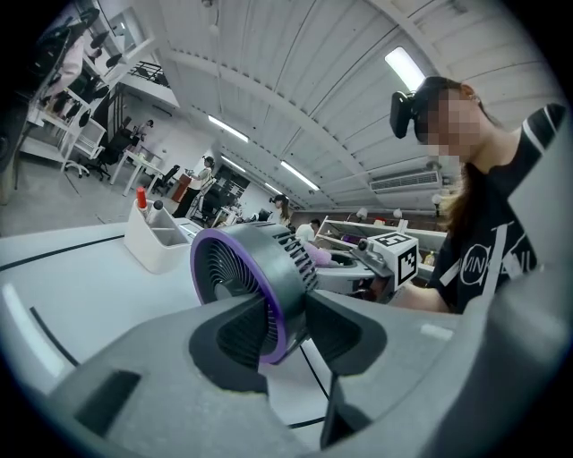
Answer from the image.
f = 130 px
Question: Guess how far the spot at pixel 258,268 is from the lens. Tell me briefly.
Answer: 0.3 feet.

Question: Tell me the distance from the viewpoint to the spot at pixel 256,139. Tell me briefly.
Answer: I'd estimate 11.4 feet.

Question: Distance from the spot at pixel 258,268 to the spot at pixel 278,143? Tell me briefly.
Answer: ~12.3 feet

Question: Estimate how far from the lens the spot at pixel 278,143 is. Tell me briefly.
Answer: Around 10.4 feet.

Question: Would the spot at pixel 255,127 be more than 7 feet from the camera in this shot?
Answer: Yes

